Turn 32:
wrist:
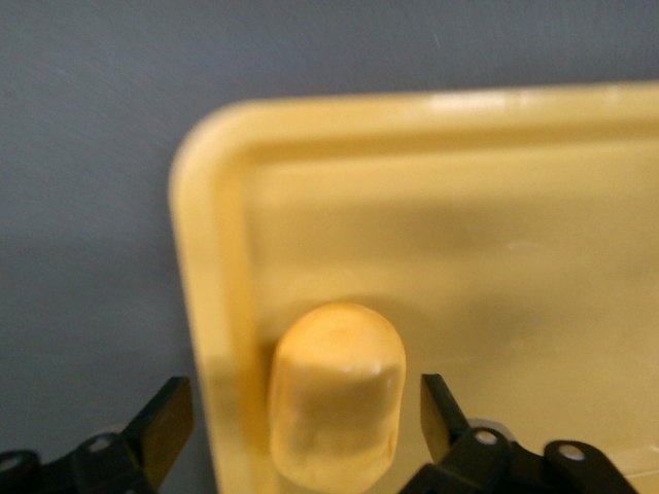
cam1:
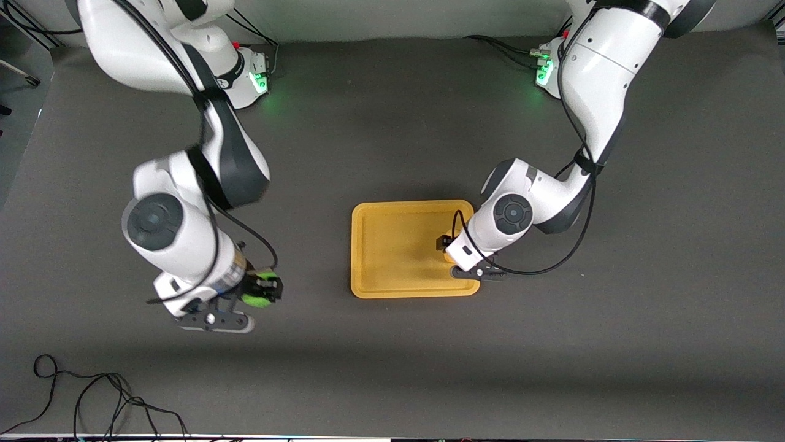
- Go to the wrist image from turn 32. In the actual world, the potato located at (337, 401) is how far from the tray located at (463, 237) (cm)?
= 10.4
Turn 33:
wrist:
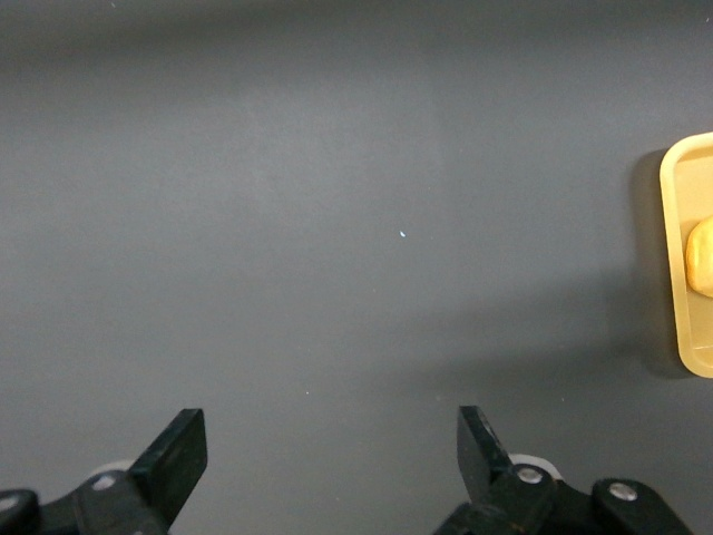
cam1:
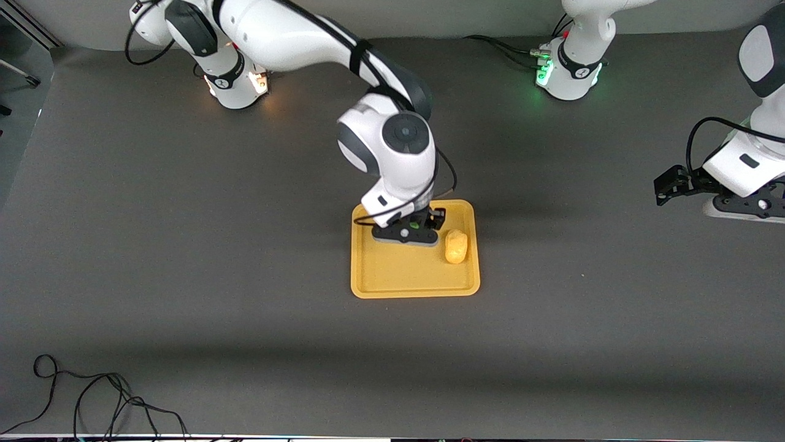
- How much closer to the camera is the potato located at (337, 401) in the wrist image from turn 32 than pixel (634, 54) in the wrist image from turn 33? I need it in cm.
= 29.7
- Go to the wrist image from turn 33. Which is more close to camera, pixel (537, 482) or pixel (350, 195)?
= pixel (537, 482)
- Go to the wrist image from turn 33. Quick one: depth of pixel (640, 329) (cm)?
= 49.7
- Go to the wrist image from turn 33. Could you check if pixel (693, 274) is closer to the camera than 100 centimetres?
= Yes.
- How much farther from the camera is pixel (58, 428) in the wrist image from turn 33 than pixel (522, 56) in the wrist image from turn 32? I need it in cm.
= 36.6
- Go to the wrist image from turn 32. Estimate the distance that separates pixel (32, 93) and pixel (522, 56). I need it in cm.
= 22.3
